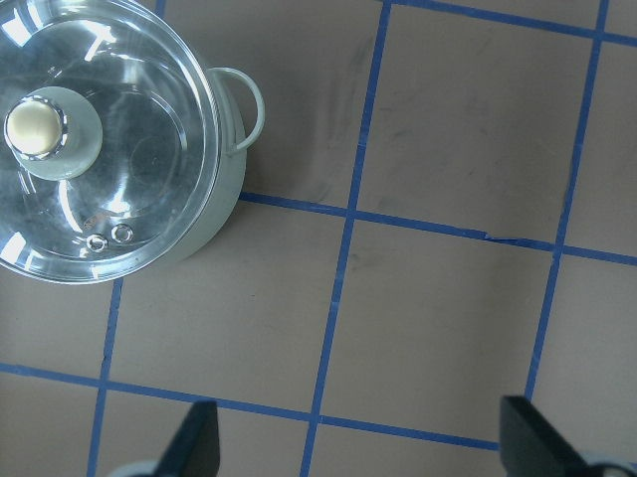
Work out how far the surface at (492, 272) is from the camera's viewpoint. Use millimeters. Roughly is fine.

516 mm

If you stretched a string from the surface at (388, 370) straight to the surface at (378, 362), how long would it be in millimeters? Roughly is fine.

15 mm

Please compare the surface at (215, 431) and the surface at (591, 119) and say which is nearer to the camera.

The surface at (215, 431)

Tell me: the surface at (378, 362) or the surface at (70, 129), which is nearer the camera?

The surface at (70, 129)

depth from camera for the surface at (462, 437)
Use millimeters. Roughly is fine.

529 mm

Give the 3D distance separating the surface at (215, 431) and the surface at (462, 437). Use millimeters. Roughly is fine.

465 mm

